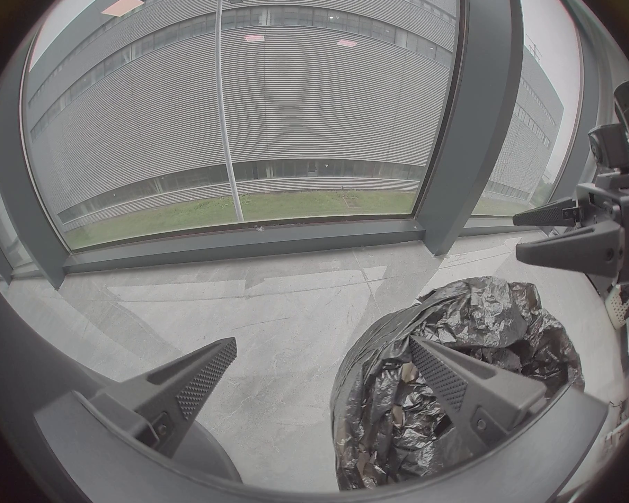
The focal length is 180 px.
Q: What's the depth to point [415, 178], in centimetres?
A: about 49.0cm
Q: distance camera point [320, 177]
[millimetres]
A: about 456mm
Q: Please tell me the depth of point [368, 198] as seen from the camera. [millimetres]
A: about 516mm
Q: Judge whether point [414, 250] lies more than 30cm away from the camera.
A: yes
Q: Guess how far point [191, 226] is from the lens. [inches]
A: about 18.3in
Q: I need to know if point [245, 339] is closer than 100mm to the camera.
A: no
